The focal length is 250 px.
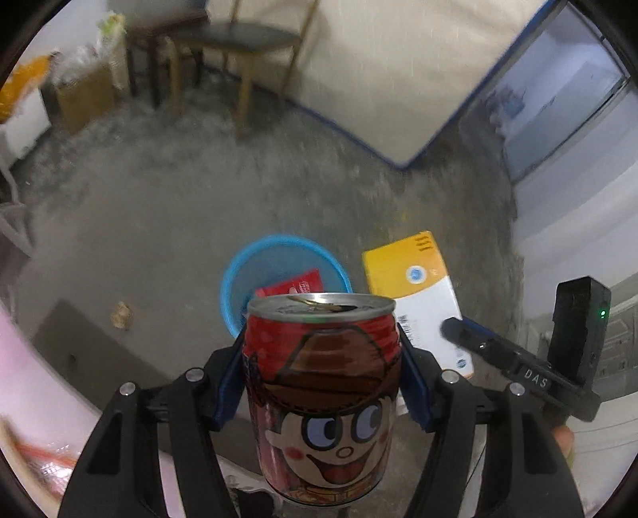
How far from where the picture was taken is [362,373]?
7.3 centimetres

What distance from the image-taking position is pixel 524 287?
3.620 feet

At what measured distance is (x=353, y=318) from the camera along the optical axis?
3.05 inches

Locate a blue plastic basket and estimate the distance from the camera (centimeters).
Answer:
(239, 279), 47.4 centimeters

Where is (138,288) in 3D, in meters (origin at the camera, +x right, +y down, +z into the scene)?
(-0.481, 0.054, 0.522)

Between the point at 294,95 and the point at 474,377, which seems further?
the point at 294,95

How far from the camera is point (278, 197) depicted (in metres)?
0.767

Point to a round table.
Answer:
(239,40)

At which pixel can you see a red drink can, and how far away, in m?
(323, 395), 0.069 m

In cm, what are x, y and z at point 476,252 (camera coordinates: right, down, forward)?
(77.6, -7.7, 103.2)

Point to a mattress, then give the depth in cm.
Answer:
(399, 72), 68.7 cm

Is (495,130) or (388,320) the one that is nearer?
(388,320)

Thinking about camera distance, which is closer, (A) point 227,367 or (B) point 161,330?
(A) point 227,367

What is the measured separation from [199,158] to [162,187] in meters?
0.173

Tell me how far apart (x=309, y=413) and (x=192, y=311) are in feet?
1.922

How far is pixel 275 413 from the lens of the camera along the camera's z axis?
7.3 centimetres

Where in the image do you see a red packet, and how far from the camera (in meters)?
(295,285), 0.548 meters

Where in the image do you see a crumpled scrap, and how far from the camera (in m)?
(121, 315), 0.474 m

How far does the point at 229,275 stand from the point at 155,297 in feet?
0.969

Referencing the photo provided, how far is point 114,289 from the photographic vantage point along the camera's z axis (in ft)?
1.615

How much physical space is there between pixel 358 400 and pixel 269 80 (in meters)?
1.326

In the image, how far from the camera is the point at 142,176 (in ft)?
2.068

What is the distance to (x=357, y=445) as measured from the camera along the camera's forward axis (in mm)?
69
